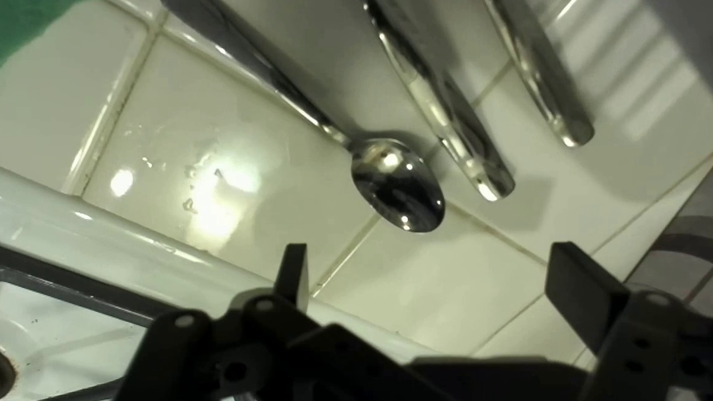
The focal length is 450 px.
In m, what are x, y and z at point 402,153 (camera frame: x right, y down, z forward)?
(0.018, -0.019, 0.179)

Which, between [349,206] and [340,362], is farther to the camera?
[349,206]

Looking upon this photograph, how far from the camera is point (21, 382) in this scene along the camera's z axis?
28.2 cm

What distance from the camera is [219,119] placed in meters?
0.170

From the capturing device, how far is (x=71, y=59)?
0.496 ft

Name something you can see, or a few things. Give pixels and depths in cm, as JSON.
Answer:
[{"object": "silver spoon", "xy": [377, 165], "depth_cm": 17.9}]

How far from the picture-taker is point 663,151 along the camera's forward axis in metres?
0.207

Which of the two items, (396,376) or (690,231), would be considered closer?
(396,376)

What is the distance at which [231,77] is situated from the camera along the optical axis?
0.162 meters

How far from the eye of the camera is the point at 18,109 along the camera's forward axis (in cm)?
15.9

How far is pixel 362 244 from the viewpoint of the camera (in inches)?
8.50

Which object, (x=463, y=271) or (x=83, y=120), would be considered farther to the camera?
(x=463, y=271)

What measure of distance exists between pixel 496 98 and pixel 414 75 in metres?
0.037

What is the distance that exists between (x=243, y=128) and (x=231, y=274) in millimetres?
81

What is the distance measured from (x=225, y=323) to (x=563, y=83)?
5.99 inches

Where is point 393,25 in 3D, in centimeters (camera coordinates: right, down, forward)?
(1.3, -6.1, 15.6)

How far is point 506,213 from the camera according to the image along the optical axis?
21.6 centimetres

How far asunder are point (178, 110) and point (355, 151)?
70mm
